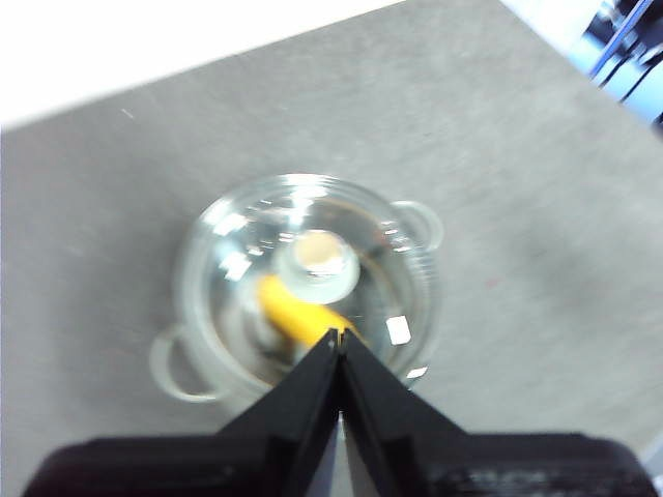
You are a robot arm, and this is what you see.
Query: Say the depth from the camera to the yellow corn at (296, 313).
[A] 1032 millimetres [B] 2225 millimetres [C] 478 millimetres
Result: C
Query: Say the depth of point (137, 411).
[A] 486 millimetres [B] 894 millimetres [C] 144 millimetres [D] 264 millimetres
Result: A
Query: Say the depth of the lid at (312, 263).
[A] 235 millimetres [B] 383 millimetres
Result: B
